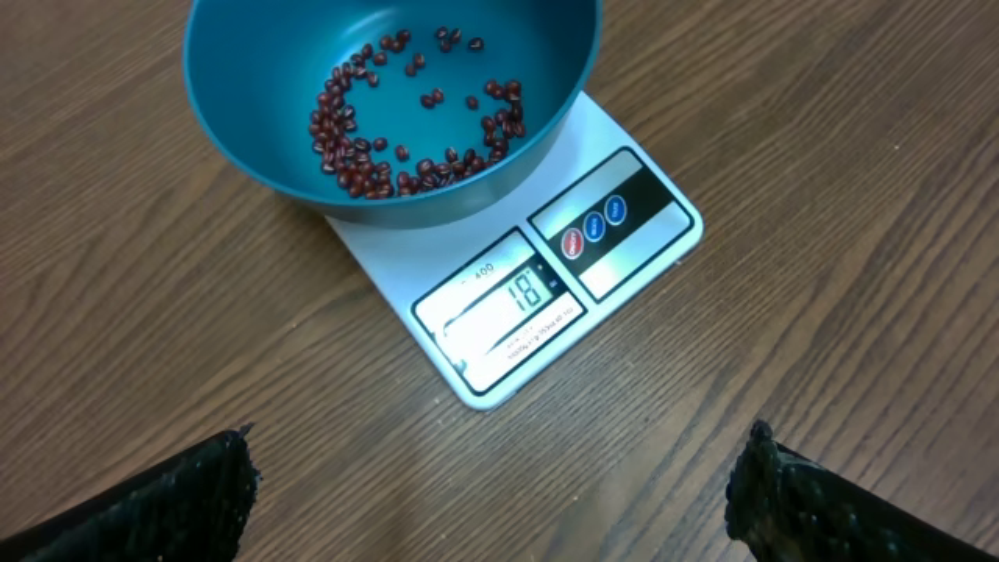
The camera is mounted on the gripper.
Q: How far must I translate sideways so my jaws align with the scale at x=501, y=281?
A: 0.001 metres to the right
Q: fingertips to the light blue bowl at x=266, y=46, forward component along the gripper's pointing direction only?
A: ~0.194 metres
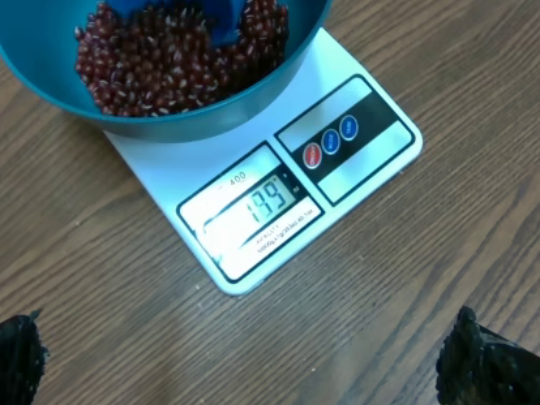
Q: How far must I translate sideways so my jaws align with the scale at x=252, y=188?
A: 0.002 metres to the right
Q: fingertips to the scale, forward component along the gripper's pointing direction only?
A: ~0.153 metres
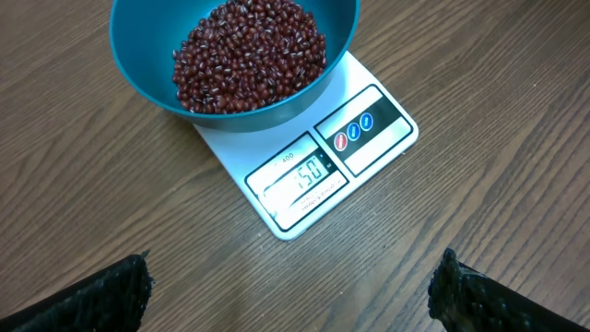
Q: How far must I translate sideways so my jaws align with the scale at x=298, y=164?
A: 0.002 metres to the right
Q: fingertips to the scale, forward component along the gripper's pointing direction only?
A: ~0.152 metres
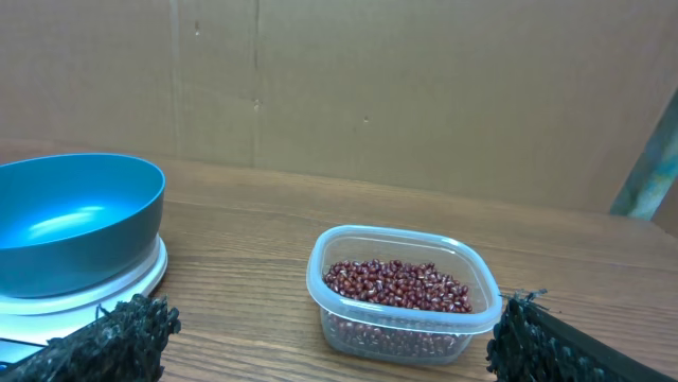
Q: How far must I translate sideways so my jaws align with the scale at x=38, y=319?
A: 0.232 metres to the left
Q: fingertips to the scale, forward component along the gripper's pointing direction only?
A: ~0.125 metres
